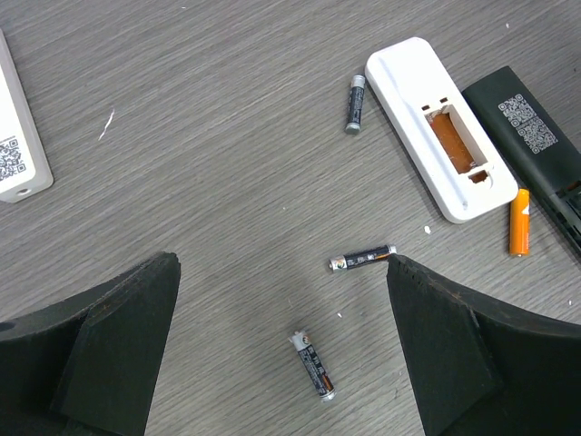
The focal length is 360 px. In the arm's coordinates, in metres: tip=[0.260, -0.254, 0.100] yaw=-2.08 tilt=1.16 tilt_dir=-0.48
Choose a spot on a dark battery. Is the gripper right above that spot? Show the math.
Dark battery: pixel (320, 377)
Going straight down, the gripper lands at: (290, 283)
Offset right in the image ~ 0.018 m
Offset up in the image ~ -0.055 m
Image right, in the arm's axes = (cos(yaw), sin(yaw)) = (cos(-2.08), sin(-2.08)) = (-0.487, -0.873)
Image up, in the arm's axes = (-sin(yaw), cos(yaw)) = (0.873, -0.487)
Move = offset right * image right + offset up * image up = 0.018 * (-0.487, -0.873) + (-0.055) * (0.873, -0.487) = (-0.057, 0.011) m
Target = tip + move = (0.260, -0.254) + (-0.057, 0.011) = (0.203, -0.243) m
Distance to move = sqrt((-0.057)**2 + 0.011**2) = 0.058 m
Lined up (within 0.02 m)? 0.058 >= 0.02, so no
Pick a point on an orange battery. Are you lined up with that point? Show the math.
Orange battery: pixel (521, 203)
Going straight down, the gripper lands at: (290, 283)
Offset right in the image ~ 0.148 m
Offset up in the image ~ 0.048 m
Image right, in the arm's axes = (cos(yaw), sin(yaw)) = (cos(-2.08), sin(-2.08)) = (-0.487, -0.873)
Image up, in the arm's axes = (-sin(yaw), cos(yaw)) = (0.873, -0.487)
Move = offset right * image right + offset up * image up = 0.148 * (-0.487, -0.873) + 0.048 * (0.873, -0.487) = (-0.030, -0.153) m
Target = tip + move = (0.260, -0.254) + (-0.030, -0.153) = (0.230, -0.407) m
Distance to move = sqrt((-0.030)**2 + (-0.153)**2) = 0.156 m
Lined up (within 0.02 m)? 0.156 >= 0.02, so no
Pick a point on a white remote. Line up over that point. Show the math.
White remote: pixel (24, 170)
Going straight down, the gripper lands at: (290, 283)
Offset right in the image ~ -0.174 m
Offset up in the image ~ 0.071 m
Image right, in the arm's axes = (cos(yaw), sin(yaw)) = (cos(-2.08), sin(-2.08)) = (-0.487, -0.873)
Image up, in the arm's axes = (-sin(yaw), cos(yaw)) = (0.873, -0.487)
Move = offset right * image right + offset up * image up = -0.174 * (-0.487, -0.873) + 0.071 * (0.873, -0.487) = (0.147, 0.117) m
Target = tip + move = (0.260, -0.254) + (0.147, 0.117) = (0.407, -0.137) m
Distance to move = sqrt(0.147**2 + 0.117**2) = 0.188 m
Lined up already (within 0.02 m)? 0.188 >= 0.02, so no
